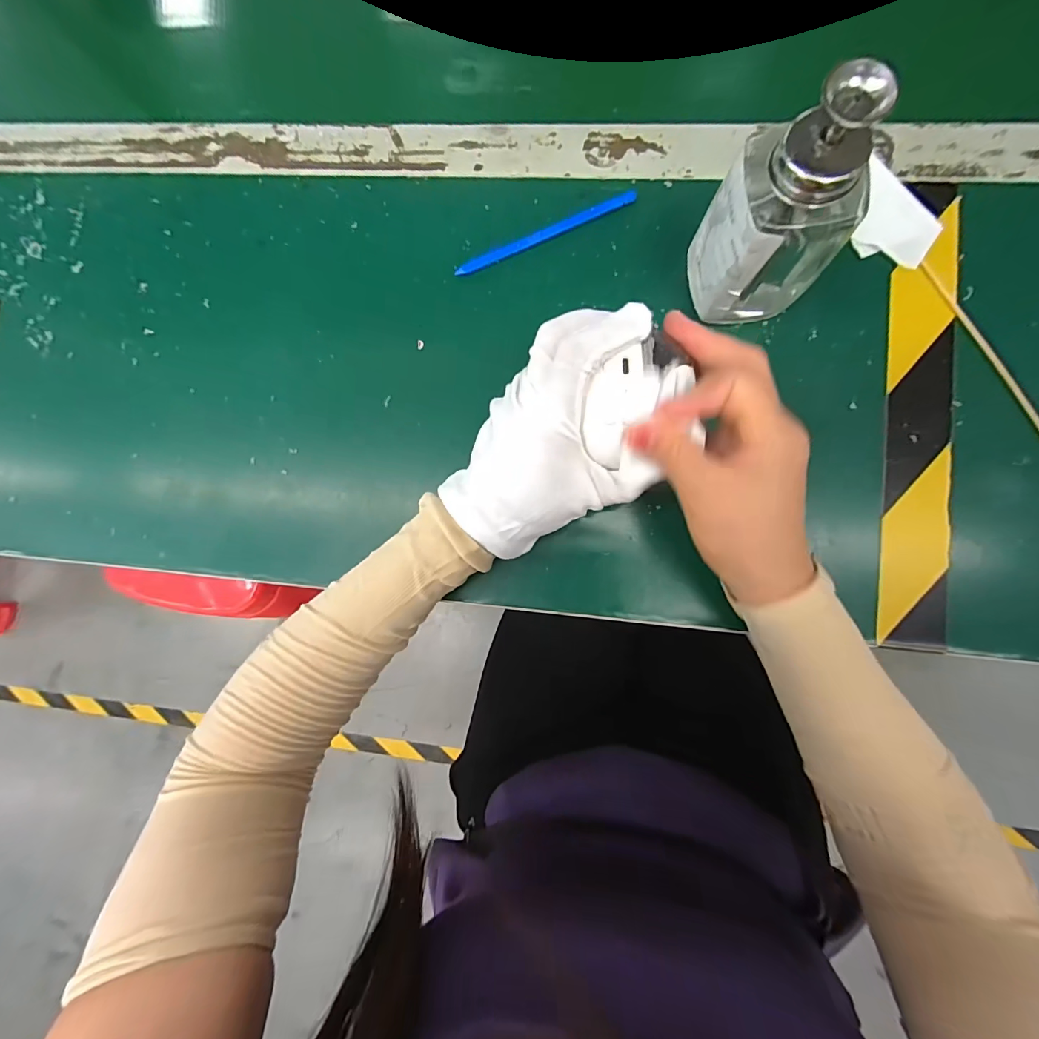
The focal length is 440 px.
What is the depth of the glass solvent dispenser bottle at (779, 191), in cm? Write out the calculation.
Opposite edges: (876, 59), (717, 324)
True size parallel to the image plane ≈ 16.3 cm
Size in pixels = √((876 − 717)² + (324 − 59)²) = 309 px
Depth = focal length × true size ÷ size in pixels = 440 × 16.3 ÷ 309 = 23.2 cm
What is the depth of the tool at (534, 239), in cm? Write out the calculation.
Opposite edges: (455, 273), (637, 195)
True size parallel to the image plane ≈ 13.8 cm
Size in pixels = √((637 − 455)² + (273 − 195)²) = 198 px
Depth = focal length × true size ÷ size in pixels = 440 × 13.8 ÷ 198 = 30.7 cm
